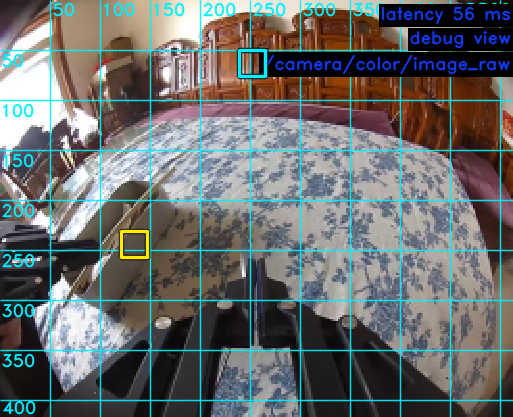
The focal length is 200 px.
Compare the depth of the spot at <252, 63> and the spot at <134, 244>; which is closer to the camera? the spot at <134, 244>
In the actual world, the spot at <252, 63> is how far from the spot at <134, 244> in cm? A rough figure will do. 126cm
